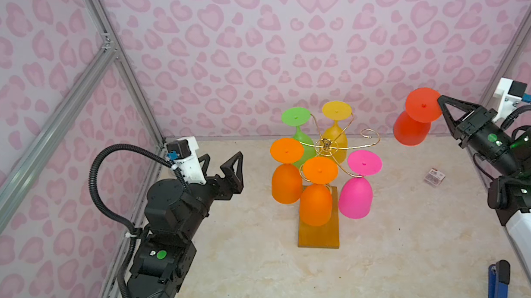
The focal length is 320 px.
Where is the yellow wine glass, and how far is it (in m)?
(333, 140), 0.787 m
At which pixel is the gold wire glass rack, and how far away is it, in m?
(309, 236), 0.947 m
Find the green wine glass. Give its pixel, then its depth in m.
(298, 117), 0.823 m
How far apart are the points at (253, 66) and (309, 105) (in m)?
0.24
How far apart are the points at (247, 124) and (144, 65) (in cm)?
38.9
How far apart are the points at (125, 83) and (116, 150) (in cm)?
65.9
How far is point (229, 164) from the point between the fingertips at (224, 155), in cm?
9.0
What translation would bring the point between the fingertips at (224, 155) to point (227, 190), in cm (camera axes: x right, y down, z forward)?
2.1, 7.3, -6.4
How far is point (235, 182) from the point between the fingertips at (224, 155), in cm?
10.0
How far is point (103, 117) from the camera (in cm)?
94.4
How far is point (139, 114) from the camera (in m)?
1.13
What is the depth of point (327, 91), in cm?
110.8
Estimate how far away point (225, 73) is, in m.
1.05
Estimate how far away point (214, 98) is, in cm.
112.8
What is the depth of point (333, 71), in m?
1.05
